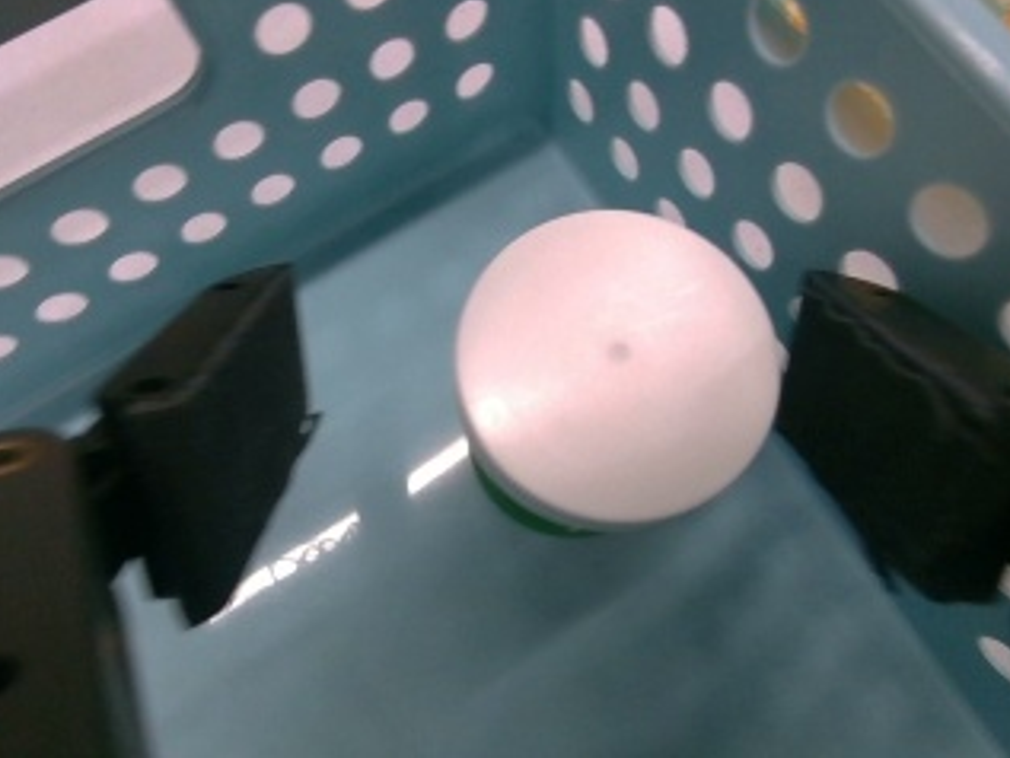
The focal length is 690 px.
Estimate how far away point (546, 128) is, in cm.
15.2
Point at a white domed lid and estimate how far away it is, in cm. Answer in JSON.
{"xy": [606, 383], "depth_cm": 8.5}
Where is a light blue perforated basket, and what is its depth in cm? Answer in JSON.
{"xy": [941, 138], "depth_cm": 7.1}
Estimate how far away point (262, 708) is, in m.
0.129
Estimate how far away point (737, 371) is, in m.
0.085
